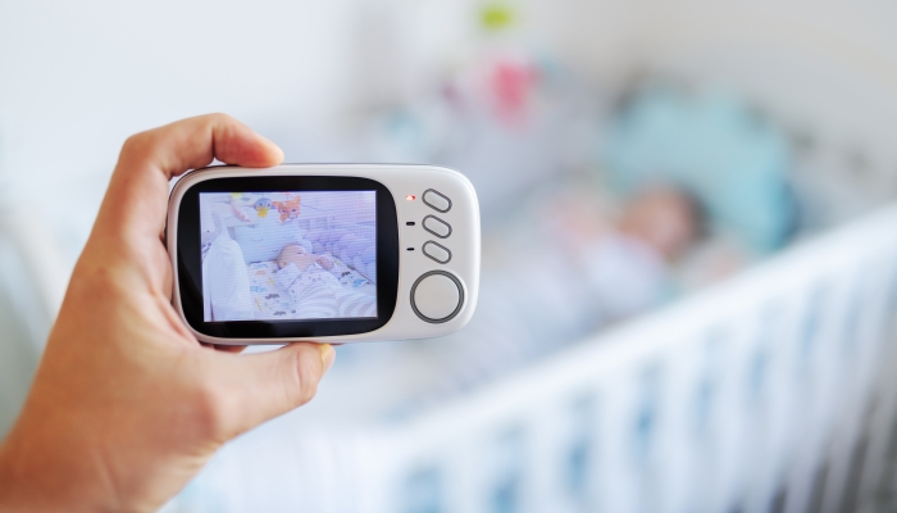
**The screen bezel at pixel [285, 327] width? Roughly is fine.**
I'd say 0.08 m.

**Depth estimate for the baby monitor at pixel [324, 252], please. Roughly is fine.**
About 0.36 m from the camera.

**wondering how long the white plastic casing at pixel [408, 239] is
Roughly is fine.**
Somewhere around 0.12 m.

